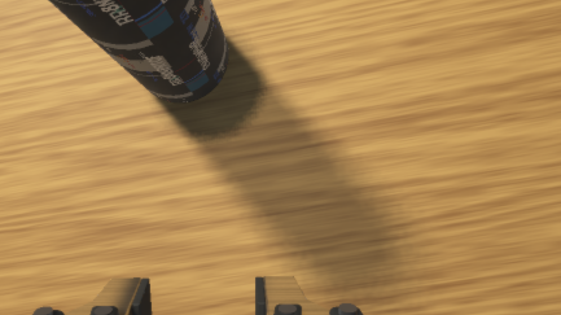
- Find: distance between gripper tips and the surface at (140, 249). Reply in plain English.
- From the fingertips, the distance to the surface at (140, 249) comes to 128 millimeters.
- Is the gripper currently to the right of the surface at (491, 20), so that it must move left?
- no
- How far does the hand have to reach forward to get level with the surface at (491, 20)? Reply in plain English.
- Ignoring sideways offset, the surface at (491, 20) is ahead of the fingertips along the gripper's axis by 138 millimeters.
